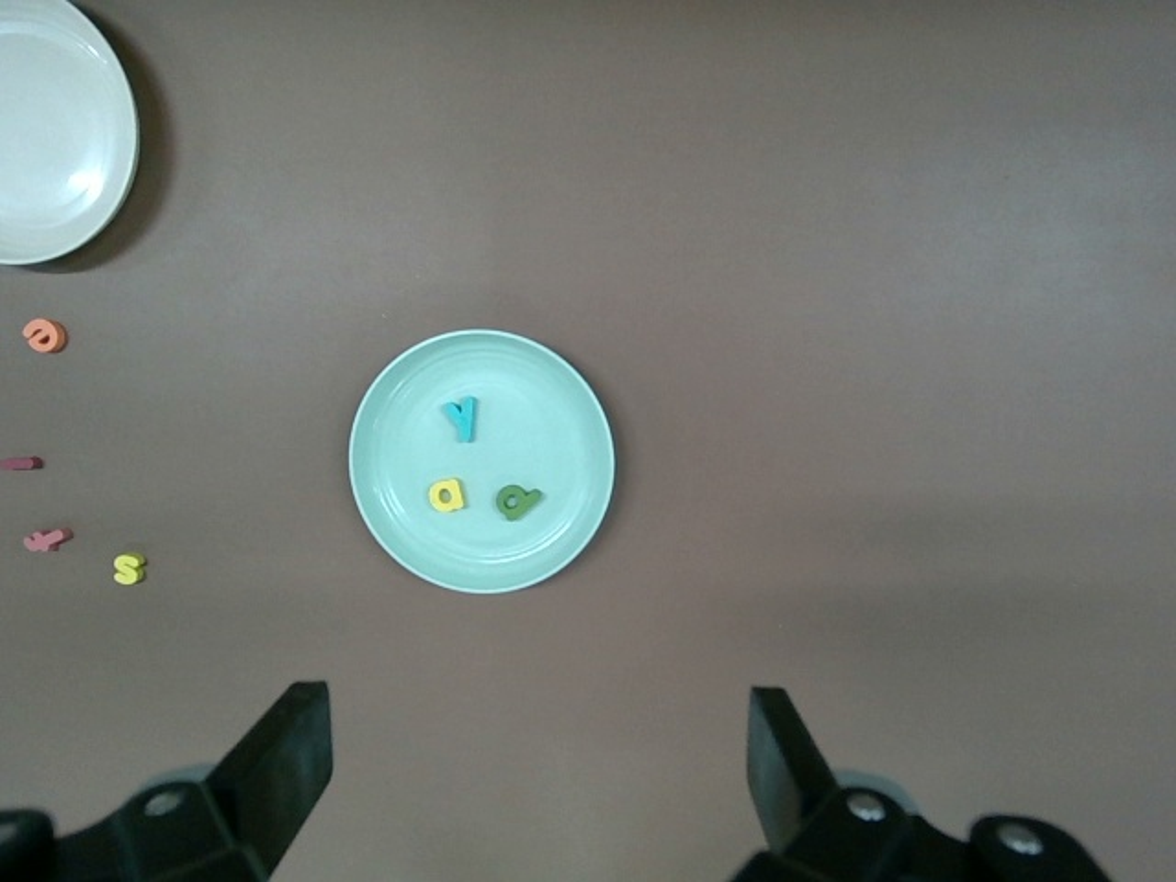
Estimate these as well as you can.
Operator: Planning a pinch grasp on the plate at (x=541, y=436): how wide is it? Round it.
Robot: Approx. 20 cm.
